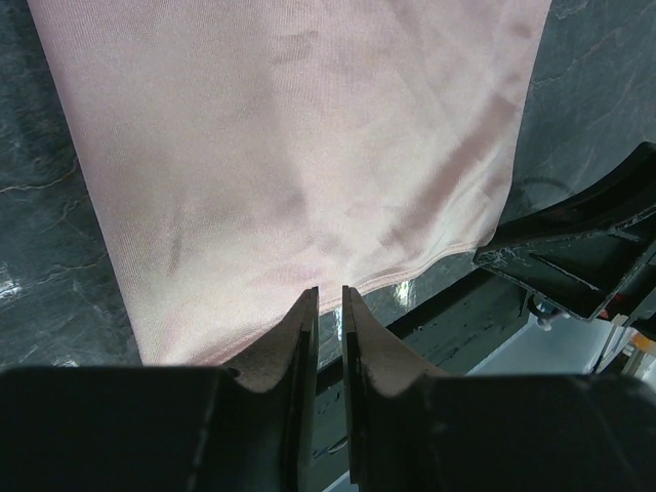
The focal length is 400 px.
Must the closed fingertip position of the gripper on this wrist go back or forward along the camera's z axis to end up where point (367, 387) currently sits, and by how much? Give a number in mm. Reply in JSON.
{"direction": "back", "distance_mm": 84}

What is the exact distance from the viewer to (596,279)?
0.25m

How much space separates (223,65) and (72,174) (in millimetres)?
62

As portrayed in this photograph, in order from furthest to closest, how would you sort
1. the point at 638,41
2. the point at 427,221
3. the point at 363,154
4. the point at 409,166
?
the point at 638,41 > the point at 427,221 > the point at 409,166 > the point at 363,154

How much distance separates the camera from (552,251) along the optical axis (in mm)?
256

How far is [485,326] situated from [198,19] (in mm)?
350

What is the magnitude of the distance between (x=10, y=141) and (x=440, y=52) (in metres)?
0.18

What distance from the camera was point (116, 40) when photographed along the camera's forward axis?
4.69 inches

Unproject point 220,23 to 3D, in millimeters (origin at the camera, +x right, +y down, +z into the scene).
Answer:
(-38, -76, 134)

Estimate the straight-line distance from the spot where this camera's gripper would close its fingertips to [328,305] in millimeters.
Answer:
81

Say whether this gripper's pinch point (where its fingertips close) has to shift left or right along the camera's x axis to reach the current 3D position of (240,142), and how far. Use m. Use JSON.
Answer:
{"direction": "left", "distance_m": 0.035}

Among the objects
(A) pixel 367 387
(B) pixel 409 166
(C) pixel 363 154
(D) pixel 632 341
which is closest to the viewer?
(A) pixel 367 387

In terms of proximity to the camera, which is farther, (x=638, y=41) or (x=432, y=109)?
(x=638, y=41)

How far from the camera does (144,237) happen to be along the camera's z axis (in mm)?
150

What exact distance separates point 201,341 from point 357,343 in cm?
11.7

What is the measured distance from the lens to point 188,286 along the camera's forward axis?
171 millimetres

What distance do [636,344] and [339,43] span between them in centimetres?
116.8

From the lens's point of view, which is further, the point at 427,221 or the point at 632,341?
the point at 632,341

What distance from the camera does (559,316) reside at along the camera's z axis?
1.681 ft

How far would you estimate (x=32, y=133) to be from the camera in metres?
0.12

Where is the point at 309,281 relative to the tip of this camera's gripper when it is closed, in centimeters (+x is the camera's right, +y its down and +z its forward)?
(-1.1, -0.1, 6.2)

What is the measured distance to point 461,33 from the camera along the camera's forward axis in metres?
0.20

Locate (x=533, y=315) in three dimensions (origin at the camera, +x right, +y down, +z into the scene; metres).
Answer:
(0.227, 0.077, 0.455)

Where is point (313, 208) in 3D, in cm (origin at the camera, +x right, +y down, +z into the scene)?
(-1.0, -1.9, 19.3)

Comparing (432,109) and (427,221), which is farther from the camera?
(427,221)

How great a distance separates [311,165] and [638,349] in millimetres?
1276

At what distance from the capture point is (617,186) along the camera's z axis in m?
0.25
